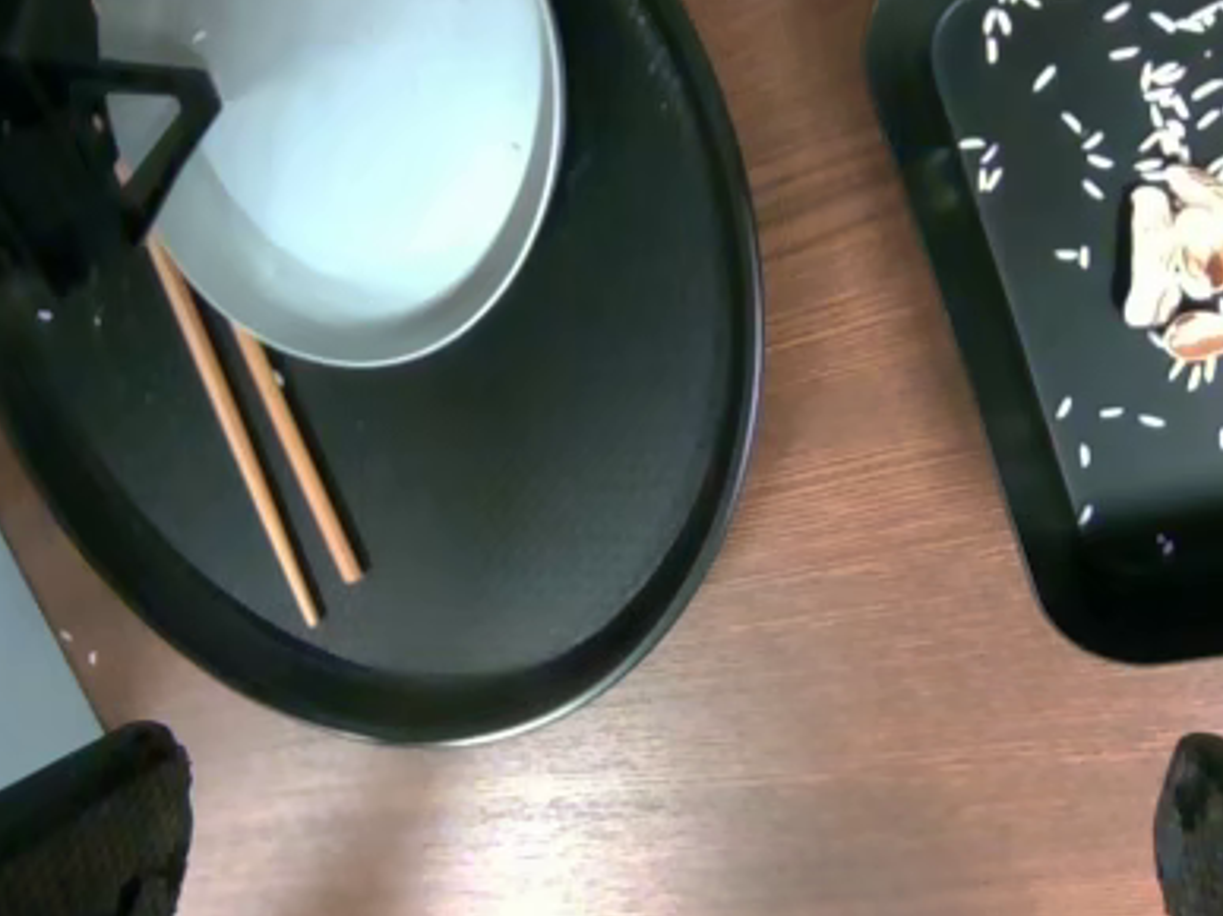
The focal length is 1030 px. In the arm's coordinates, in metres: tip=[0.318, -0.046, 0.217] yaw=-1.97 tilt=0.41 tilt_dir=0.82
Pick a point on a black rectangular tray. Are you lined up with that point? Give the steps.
Black rectangular tray: pixel (1221, 541)
Going straight down, the gripper lands at: (957, 342)
Offset right in the image ≈ 0.073 m
Offset up in the image ≈ -0.054 m
Image right, in the arm's axes = (cos(yaw), sin(yaw)) = (cos(-1.97), sin(-1.97)) = (-0.389, -0.921)
Image up, in the arm's axes = (-sin(yaw), cos(yaw)) = (0.921, -0.389)
Move = offset right · image right + offset up · image up = 0.073 · (-0.389, -0.921) + (-0.054) · (0.921, -0.389) = (-0.078, -0.046) m
Goal = tip + move = (0.318, -0.046) + (-0.078, -0.046) = (0.240, -0.092) m
Length of the move = √((-0.078)² + (-0.046)²) = 0.091 m
Lined up (within 0.02 m)? 0.091 ≥ 0.02, so no
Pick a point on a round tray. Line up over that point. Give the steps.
Round tray: pixel (532, 456)
Going straight down, the gripper lands at: (957, 342)
Offset right in the image ≈ -0.145 m
Offset up in the image ≈ -0.060 m
Image right, in the arm's axes = (cos(yaw), sin(yaw)) = (cos(-1.97), sin(-1.97)) = (-0.389, -0.921)
Image up, in the arm's axes = (-sin(yaw), cos(yaw)) = (0.921, -0.389)
Move = offset right · image right + offset up · image up = -0.145 · (-0.389, -0.921) + (-0.060) · (0.921, -0.389) = (0.001, 0.157) m
Goal = tip + move = (0.318, -0.046) + (0.001, 0.157) = (0.319, 0.111) m
Length of the move = √(0.001² + 0.157²) = 0.157 m
Already lined up (within 0.02 m)? 0.157 ≥ 0.02, so no
